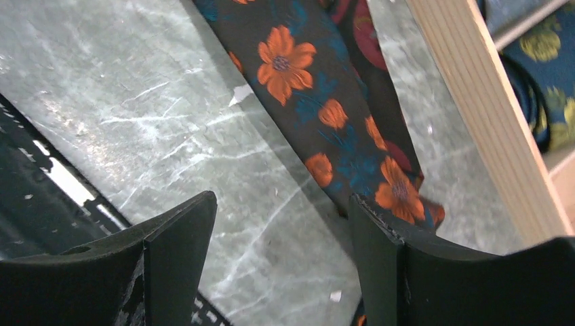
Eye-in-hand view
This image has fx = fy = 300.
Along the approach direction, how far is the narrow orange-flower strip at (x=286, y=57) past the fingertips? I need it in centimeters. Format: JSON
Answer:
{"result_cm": 8.8}
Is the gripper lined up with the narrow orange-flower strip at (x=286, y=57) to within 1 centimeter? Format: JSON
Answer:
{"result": false}
